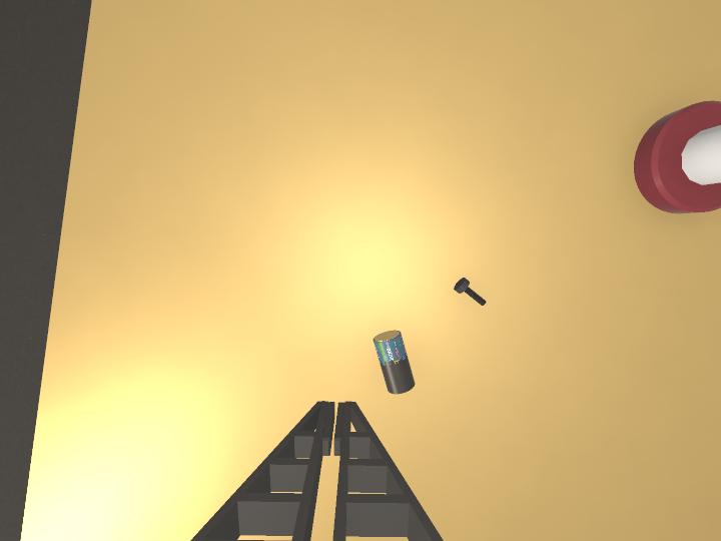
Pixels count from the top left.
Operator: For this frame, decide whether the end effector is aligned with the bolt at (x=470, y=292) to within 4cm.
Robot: no
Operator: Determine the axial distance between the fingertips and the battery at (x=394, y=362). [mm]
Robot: 166mm
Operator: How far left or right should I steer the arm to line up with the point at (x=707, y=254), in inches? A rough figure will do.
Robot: right 13in
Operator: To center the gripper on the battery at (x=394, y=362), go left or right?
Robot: right
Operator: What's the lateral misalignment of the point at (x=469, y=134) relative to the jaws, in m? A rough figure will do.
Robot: right 0.10m
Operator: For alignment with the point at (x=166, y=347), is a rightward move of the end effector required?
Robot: no
